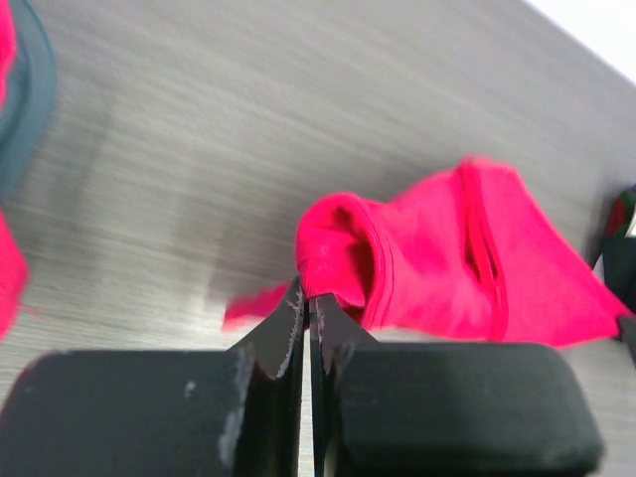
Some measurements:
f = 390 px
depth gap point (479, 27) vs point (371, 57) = 7.8 cm
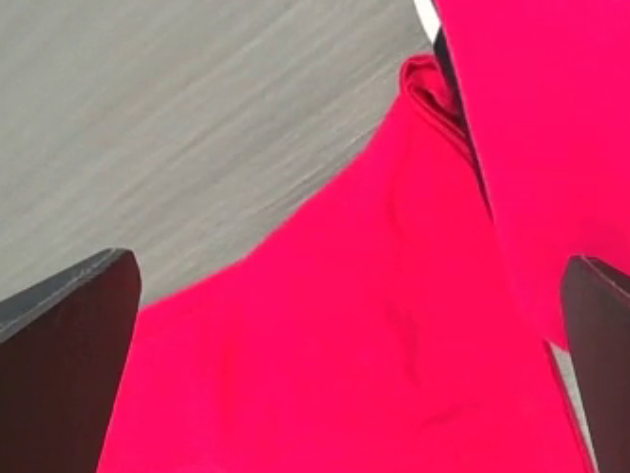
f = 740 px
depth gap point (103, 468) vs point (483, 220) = 11.5 cm
